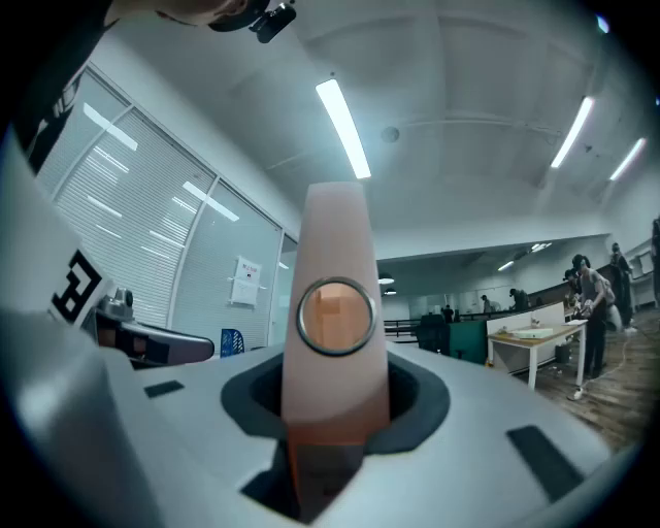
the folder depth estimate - 7.9 centimeters
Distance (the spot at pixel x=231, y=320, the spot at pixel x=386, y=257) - 245.1 centimeters
